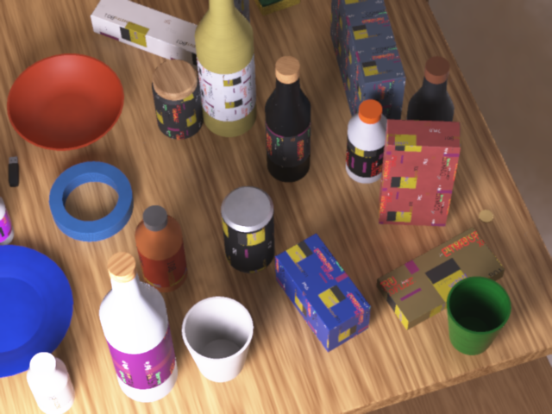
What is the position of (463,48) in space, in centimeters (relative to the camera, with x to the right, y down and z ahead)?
(34.9, -29.5, 252.8)

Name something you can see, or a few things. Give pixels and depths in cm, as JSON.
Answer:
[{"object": "cup", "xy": [476, 314], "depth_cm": 174.8}, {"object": "box", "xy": [146, 29], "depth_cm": 194.7}]

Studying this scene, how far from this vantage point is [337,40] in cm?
192.6

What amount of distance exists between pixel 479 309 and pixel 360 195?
0.774 ft

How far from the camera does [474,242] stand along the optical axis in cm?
178.5

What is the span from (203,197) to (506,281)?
0.422 metres

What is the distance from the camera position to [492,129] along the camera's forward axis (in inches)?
98.22

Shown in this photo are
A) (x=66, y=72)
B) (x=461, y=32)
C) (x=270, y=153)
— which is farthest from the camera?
(x=461, y=32)

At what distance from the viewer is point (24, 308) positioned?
1768 mm

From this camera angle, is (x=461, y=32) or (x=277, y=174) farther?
(x=461, y=32)

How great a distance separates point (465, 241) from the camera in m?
1.786

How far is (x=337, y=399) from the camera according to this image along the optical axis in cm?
170.4

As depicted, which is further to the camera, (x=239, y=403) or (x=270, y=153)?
(x=270, y=153)

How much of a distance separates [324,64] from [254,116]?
0.463 ft

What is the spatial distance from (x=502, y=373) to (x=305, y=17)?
2.913 feet

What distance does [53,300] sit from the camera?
176.7 cm

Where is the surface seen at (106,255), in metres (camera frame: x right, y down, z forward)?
(-0.226, 0.065, 1.810)

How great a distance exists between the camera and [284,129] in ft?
5.739
